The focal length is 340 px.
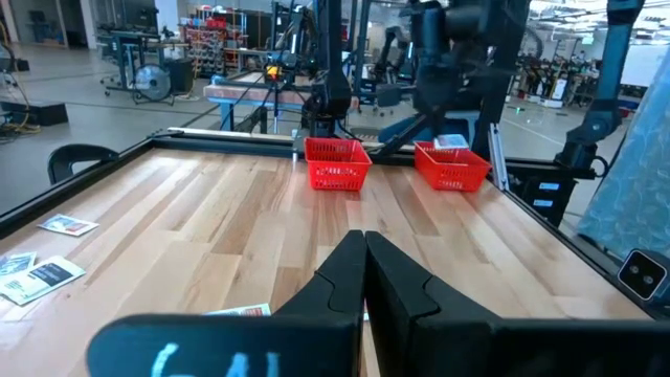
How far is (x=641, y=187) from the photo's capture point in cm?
201.6

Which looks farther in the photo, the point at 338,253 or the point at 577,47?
the point at 577,47

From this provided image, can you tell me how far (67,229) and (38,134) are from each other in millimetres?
3820

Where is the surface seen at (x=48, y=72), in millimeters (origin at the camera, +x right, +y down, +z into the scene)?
(-3577, -1484, 4157)

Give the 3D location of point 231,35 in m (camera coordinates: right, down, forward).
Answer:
(-1.225, -1.831, 3.922)

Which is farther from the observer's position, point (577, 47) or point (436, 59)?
point (577, 47)

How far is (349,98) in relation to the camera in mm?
708

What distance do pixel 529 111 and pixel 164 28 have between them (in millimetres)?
4177

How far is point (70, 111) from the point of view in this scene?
3682mm

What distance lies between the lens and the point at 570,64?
10.988ft

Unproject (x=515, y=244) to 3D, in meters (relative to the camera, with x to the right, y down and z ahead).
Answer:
(0.254, 0.074, 0.479)

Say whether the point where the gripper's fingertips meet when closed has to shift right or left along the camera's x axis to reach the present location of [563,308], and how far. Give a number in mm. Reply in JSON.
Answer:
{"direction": "right", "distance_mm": 234}

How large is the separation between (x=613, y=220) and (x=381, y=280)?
9.019 ft

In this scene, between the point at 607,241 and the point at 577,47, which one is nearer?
the point at 607,241

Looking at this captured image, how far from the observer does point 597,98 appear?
72.2cm

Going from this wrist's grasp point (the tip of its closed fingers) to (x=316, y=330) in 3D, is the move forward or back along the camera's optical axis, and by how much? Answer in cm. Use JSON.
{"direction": "back", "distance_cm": 7.5}

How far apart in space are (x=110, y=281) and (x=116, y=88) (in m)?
4.60

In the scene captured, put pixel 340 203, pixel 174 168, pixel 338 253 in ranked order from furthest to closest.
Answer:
1. pixel 174 168
2. pixel 340 203
3. pixel 338 253

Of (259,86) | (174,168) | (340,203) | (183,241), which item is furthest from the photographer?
(259,86)

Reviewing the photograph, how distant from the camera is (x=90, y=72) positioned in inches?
174.05

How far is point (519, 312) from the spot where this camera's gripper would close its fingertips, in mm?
320

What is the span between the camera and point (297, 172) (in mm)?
686

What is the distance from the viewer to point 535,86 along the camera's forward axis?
3537 mm

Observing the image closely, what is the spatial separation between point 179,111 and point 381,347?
4405mm

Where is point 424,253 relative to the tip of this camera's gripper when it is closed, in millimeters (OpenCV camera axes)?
(104, 61, 333)

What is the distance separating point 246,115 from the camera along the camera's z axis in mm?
2447

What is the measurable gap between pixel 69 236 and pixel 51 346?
0.19 metres
